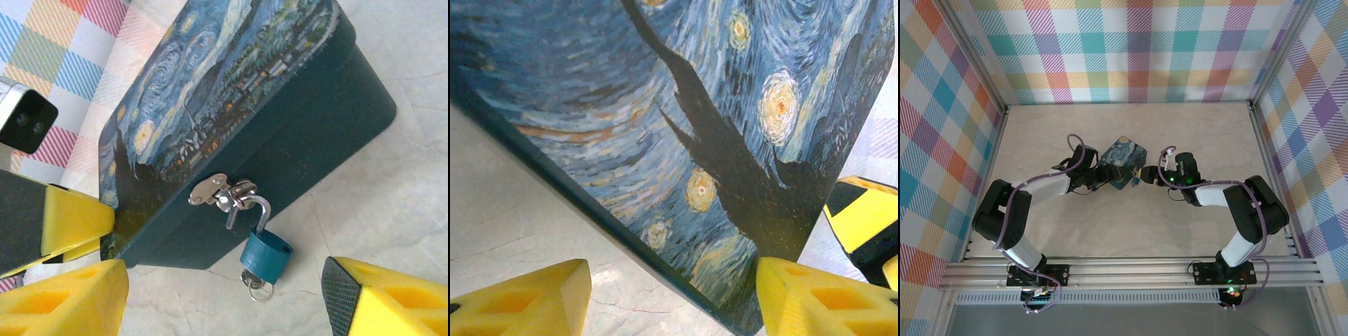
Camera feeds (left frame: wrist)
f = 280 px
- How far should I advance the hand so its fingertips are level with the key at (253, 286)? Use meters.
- 0.05m along the approach axis.
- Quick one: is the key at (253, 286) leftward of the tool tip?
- no
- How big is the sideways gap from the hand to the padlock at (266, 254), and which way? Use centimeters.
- Something like 2cm right.
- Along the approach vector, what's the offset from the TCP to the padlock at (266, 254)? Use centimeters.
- 4cm along the approach axis.
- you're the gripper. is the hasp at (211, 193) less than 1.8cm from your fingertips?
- no
